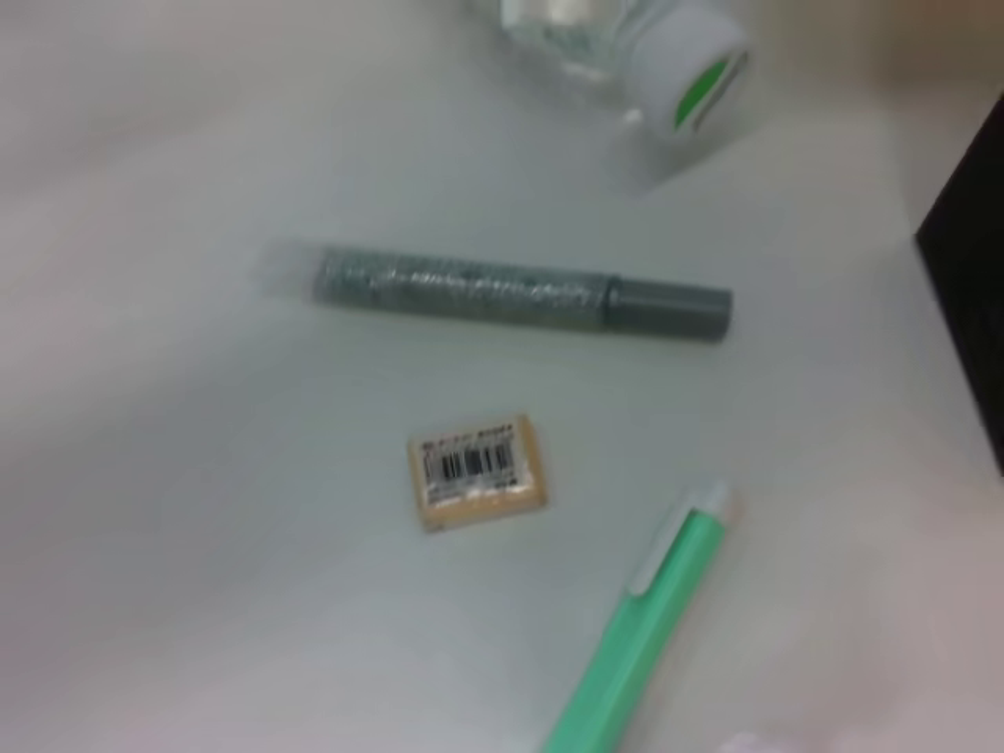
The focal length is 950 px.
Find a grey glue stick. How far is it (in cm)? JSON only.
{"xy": [518, 292], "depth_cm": 25.1}
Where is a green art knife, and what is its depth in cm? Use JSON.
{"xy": [643, 643], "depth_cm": 21.6}
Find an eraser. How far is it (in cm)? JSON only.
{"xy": [479, 472], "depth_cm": 23.3}
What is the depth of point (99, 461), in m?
0.254
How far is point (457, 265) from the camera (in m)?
0.255
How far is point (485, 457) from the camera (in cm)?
23.5
